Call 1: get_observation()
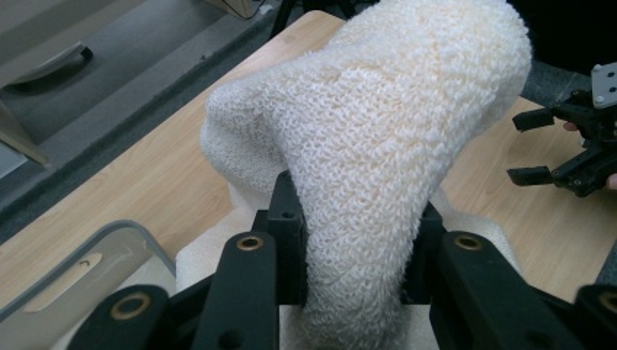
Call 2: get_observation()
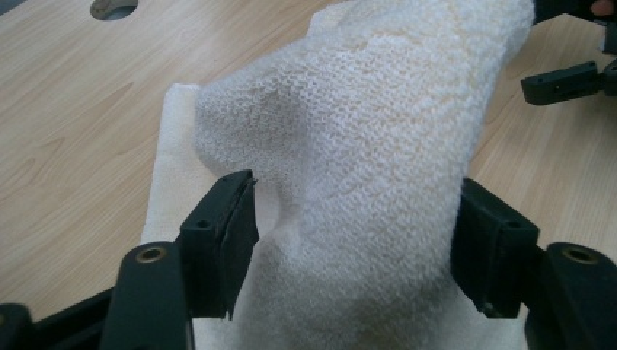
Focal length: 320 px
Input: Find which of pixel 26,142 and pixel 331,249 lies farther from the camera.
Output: Pixel 26,142
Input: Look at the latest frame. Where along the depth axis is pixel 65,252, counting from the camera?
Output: About 21.1 centimetres
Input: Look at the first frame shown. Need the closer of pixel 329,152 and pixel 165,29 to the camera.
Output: Pixel 329,152
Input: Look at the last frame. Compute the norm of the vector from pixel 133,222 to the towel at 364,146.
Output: About 20.1 centimetres
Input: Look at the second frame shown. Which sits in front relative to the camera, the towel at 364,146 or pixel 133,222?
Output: The towel at 364,146
